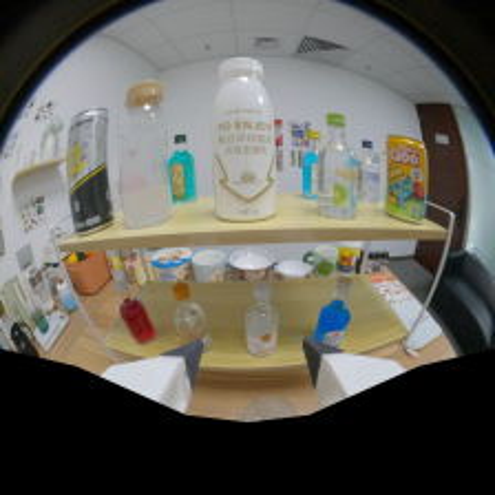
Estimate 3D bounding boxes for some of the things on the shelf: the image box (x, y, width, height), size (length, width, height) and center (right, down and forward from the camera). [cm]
- clear bottle: [245, 281, 33, 75], [3.5, 2.3, 9.9], [1.6, 8.9, 20.2] cm

